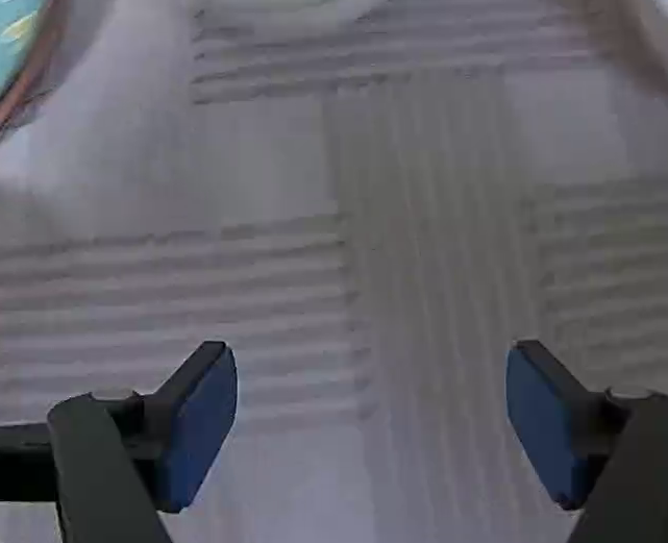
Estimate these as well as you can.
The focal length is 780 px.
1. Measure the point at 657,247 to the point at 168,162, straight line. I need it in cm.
20.8 centimeters
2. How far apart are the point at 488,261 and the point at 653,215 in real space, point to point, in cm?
7.6 centimeters
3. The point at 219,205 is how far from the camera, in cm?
31.2 centimeters
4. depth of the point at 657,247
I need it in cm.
30.5 centimeters
